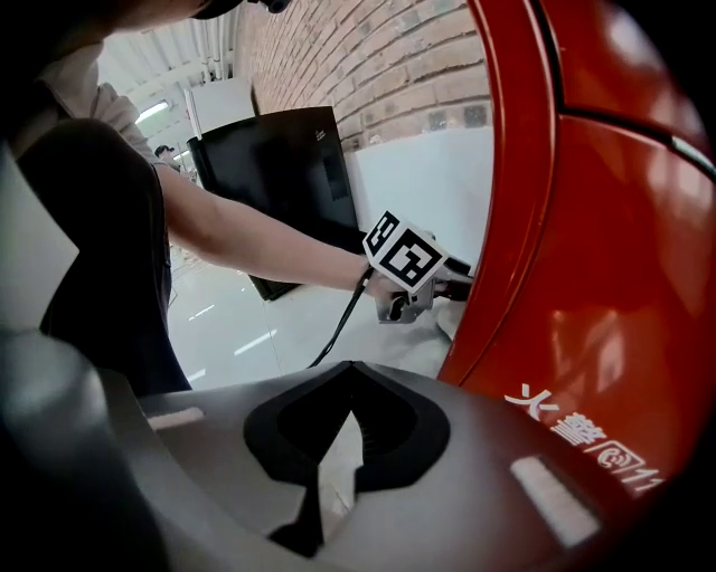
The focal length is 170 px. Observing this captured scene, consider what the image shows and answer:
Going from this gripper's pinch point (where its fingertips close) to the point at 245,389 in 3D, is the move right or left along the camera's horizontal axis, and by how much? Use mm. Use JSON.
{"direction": "left", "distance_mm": 42}

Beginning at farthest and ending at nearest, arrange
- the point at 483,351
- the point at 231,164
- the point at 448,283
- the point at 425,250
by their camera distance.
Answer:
the point at 231,164 → the point at 448,283 → the point at 425,250 → the point at 483,351

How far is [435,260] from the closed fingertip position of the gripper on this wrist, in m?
0.140

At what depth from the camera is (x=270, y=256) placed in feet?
0.629

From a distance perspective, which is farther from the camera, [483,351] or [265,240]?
[265,240]

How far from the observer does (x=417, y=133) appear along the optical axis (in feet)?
0.927

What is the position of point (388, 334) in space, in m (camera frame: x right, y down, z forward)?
(0.071, 0.113, 0.339)

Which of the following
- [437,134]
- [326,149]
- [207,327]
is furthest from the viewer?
[207,327]

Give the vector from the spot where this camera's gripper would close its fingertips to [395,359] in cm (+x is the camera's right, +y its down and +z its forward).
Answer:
(8.3, 9.4, 18.8)

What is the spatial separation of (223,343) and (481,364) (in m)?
0.576

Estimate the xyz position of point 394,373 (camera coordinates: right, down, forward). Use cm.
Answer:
(2.2, 5.3, 8.7)

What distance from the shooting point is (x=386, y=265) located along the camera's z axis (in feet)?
0.619

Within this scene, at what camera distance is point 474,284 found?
0.087 metres

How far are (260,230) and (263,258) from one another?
1.33 inches

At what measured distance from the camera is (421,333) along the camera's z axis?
0.323 metres

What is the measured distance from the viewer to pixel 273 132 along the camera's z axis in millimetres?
309

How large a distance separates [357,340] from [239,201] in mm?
425

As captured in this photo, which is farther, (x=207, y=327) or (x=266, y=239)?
(x=207, y=327)

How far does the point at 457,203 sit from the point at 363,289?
0.842ft

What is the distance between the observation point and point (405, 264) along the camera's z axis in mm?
184

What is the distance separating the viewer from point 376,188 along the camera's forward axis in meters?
0.434

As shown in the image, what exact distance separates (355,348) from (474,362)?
0.254 meters

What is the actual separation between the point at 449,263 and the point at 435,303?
0.140 meters

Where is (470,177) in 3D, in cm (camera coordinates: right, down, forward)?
(20.8, -18.7, 24.1)

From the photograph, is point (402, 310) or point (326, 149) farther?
point (326, 149)

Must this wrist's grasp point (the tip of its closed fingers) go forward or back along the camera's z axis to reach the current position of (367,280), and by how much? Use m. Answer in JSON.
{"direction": "forward", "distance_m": 0.119}

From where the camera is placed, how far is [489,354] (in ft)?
0.303
